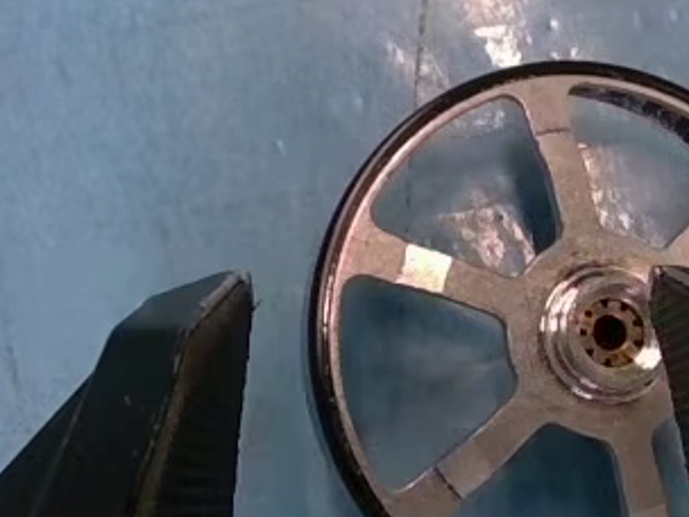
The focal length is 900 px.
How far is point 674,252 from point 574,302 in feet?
0.06

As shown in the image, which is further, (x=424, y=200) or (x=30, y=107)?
(x=30, y=107)

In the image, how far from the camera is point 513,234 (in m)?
0.15

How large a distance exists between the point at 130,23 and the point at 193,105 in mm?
23

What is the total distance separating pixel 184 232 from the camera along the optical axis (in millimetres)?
164

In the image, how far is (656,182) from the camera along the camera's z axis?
5.78 inches

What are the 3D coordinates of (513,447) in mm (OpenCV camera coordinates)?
(24, 27, 125)

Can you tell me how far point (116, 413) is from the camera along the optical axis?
74mm

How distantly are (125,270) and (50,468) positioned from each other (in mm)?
96

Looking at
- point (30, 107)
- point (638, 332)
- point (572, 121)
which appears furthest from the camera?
point (30, 107)

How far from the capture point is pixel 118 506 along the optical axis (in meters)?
0.07

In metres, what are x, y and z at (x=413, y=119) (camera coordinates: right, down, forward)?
(0.011, -0.022, 0.139)

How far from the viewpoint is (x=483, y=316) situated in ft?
0.47

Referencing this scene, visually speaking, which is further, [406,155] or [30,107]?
[30,107]

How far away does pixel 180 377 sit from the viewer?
3.04 inches

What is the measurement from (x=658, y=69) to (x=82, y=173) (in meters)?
0.11

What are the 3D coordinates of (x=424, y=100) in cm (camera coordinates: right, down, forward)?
(1.5, -2.8, 15.9)

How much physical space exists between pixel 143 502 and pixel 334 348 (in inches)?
2.63

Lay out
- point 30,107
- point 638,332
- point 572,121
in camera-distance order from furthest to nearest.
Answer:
point 30,107 → point 572,121 → point 638,332

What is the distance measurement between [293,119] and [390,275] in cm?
4.4

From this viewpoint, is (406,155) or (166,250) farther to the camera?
(166,250)

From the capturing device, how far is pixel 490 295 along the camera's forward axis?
13.3 centimetres

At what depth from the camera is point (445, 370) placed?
0.469ft
